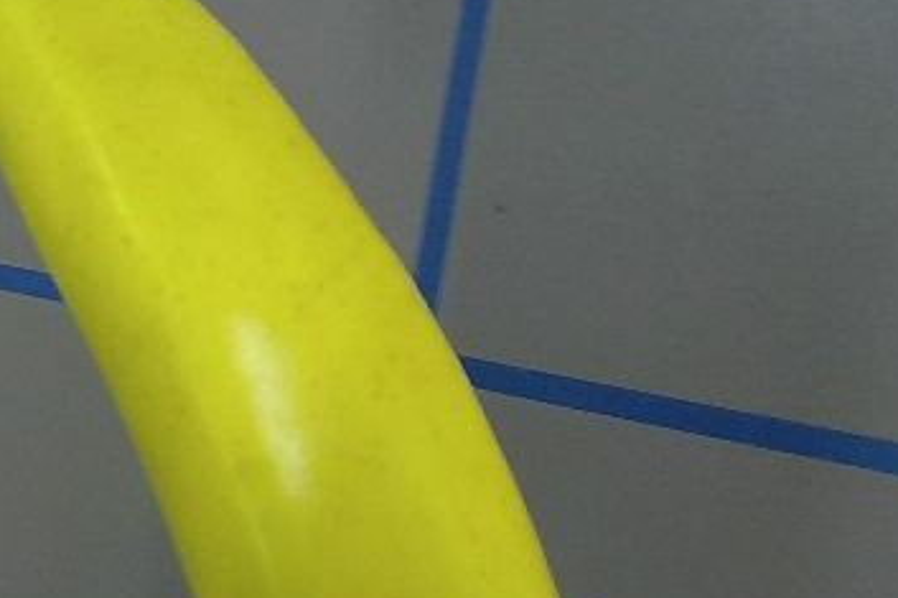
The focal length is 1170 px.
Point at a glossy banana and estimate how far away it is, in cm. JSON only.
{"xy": [359, 553], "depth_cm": 13.2}
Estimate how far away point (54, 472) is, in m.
0.446
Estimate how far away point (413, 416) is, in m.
0.140
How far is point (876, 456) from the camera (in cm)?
36.3
